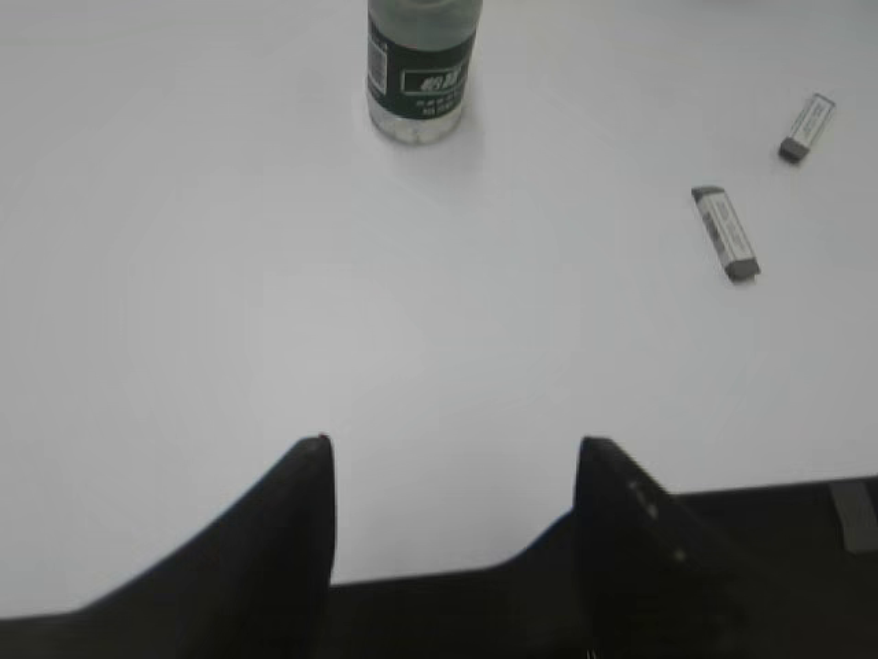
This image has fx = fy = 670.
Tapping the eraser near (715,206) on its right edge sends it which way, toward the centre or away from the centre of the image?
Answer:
toward the centre
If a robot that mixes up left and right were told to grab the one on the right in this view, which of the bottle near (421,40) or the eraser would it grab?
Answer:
the bottle
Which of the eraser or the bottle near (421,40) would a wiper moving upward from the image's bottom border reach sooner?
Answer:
the eraser
